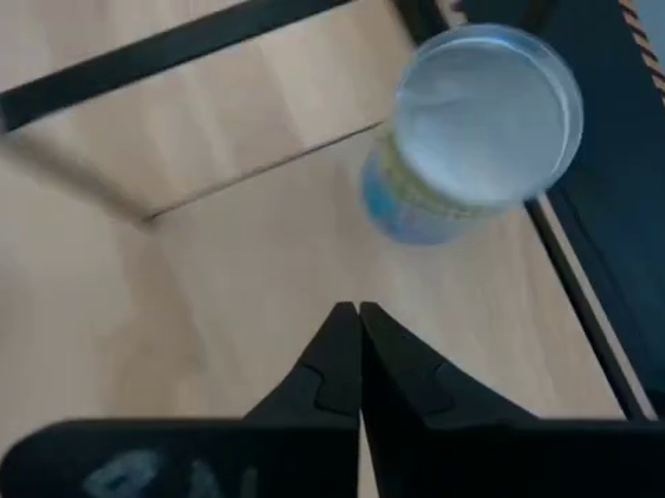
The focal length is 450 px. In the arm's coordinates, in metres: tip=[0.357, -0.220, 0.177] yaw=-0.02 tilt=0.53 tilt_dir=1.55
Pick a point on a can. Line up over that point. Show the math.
Can: pixel (475, 147)
Where the gripper would land: (323, 321)
Gap right in the picture ≈ 0.049 m
Gap up in the picture ≈ 0.062 m
Picture right, in the arm's axes = (cos(yaw), sin(yaw)) = (cos(-0.02), sin(-0.02)) = (1.000, -0.020)
Picture up, in the arm's axes = (-sin(yaw), cos(yaw)) = (0.020, 1.000)
Move = gap right × picture right + gap up × picture up = 0.049 × (1.000, -0.020) + 0.062 × (0.020, 1.000) = (0.050, 0.061) m
Target = tip + move = (0.357, -0.220) + (0.050, 0.061) = (0.407, -0.159) m
Distance to move = √(0.050² + 0.061²) = 0.079 m
Lined up before the move (within 0.02 m)? 0.079 ≥ 0.02, so no
